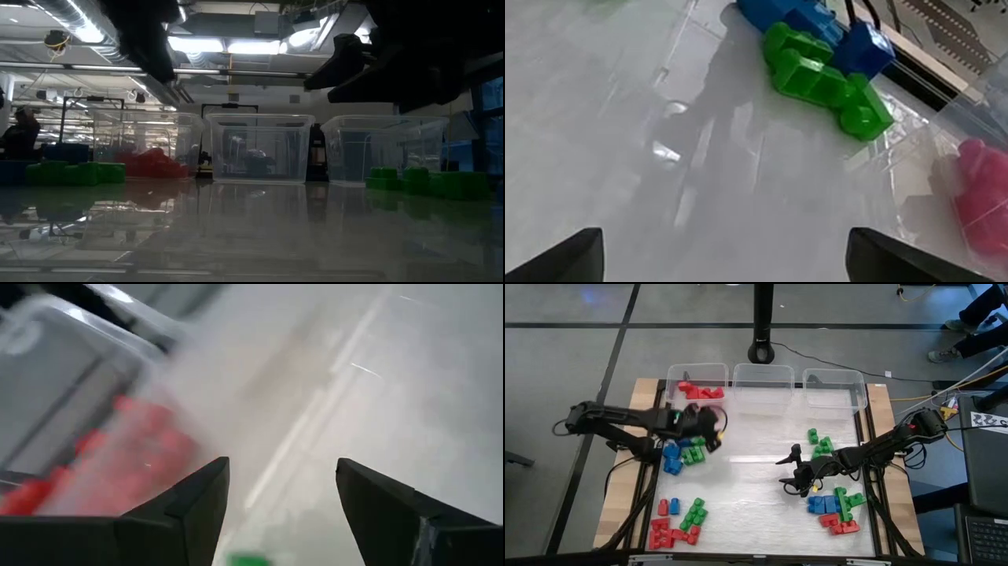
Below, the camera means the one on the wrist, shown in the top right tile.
Would you say the point at (x=939, y=6) sits under 200 cm away from the camera? Write 1 for yes and 0 for no.
0
Please estimate how far the point at (x=886, y=136) lies from the point at (x=649, y=19). Round it.
28 cm or so.
Please tell me the depth of the point at (x=649, y=19) as seen from the camera. Round it.
39 cm.
